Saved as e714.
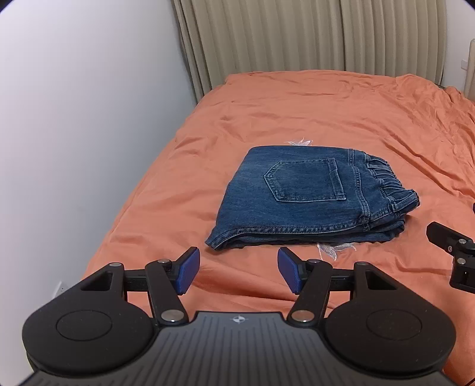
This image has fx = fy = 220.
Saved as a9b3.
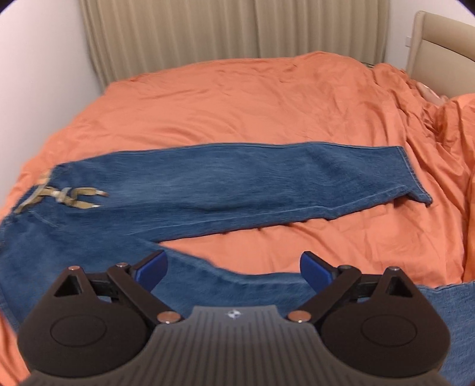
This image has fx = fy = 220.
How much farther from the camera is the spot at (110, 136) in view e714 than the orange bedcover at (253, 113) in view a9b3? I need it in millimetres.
474 millimetres
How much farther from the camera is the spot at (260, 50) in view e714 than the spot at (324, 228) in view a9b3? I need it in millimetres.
1291 millimetres
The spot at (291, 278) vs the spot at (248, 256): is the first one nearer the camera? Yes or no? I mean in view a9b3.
Yes
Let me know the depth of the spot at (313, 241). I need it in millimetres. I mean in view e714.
326 millimetres
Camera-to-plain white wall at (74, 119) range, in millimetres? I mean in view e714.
800 millimetres
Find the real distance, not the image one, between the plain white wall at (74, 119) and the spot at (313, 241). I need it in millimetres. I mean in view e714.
1116 millimetres
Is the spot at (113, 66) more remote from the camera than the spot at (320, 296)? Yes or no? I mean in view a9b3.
Yes
